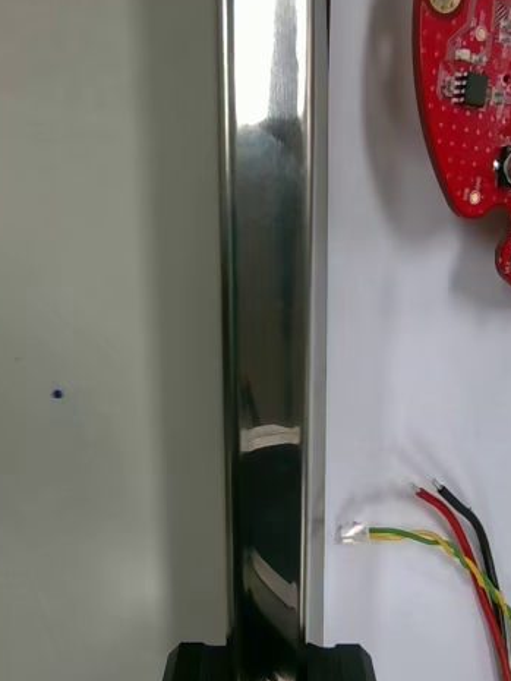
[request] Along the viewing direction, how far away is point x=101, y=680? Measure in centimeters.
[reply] 13.5
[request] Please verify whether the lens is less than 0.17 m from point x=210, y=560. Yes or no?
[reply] Yes
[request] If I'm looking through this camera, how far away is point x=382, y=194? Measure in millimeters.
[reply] 132
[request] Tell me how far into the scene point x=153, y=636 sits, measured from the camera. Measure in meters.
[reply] 0.135
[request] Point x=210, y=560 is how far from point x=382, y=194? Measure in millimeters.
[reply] 94
